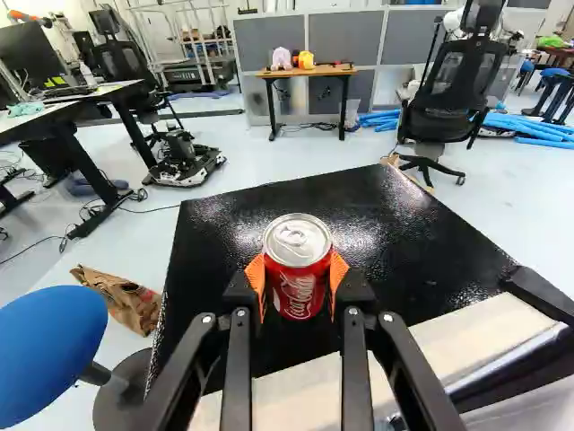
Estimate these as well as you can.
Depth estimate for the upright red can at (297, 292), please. 0.173 m.
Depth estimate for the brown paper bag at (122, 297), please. 0.900 m.
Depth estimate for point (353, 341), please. 0.109 m.
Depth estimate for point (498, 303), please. 0.244 m.
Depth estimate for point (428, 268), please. 0.285 m.
